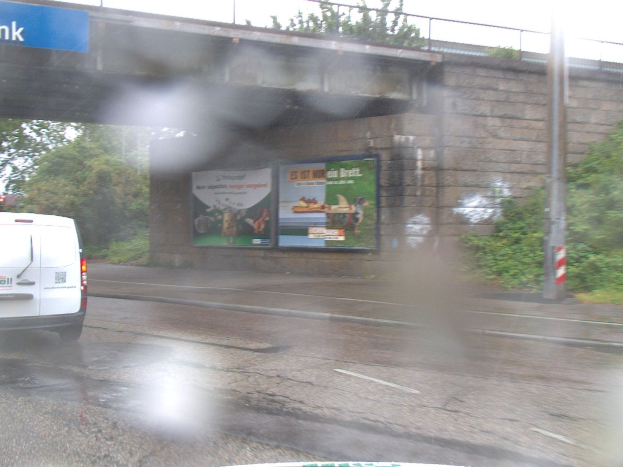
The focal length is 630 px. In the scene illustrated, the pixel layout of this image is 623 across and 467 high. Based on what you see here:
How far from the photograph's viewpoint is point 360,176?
18.9 m

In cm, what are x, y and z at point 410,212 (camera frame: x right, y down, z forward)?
(288, -57, 1819)

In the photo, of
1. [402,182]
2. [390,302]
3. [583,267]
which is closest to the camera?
[390,302]

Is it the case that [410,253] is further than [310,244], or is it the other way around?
[310,244]

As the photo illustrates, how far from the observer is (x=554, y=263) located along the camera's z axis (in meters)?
14.2

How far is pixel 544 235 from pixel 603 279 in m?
2.68

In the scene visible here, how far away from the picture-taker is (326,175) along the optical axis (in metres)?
19.6

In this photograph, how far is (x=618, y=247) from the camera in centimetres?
1612

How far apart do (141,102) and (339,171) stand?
653cm

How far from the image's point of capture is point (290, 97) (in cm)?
2127

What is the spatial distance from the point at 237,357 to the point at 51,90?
1382 centimetres

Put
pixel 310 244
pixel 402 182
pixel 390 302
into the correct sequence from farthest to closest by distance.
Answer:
1. pixel 310 244
2. pixel 402 182
3. pixel 390 302

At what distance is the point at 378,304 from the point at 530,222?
7043 mm

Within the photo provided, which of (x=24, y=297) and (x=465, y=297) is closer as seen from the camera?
(x=24, y=297)

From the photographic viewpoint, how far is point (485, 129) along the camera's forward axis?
1867 cm

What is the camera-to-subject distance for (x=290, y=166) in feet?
66.8

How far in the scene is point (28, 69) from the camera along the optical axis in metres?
18.3

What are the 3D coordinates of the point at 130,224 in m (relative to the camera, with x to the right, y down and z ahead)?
(-8.73, -0.40, 30.43)

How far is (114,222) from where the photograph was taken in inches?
1263

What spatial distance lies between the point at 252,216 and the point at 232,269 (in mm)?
1935

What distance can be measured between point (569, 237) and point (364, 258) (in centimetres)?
579

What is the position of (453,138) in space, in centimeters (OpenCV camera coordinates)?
(412, -263, 1821)
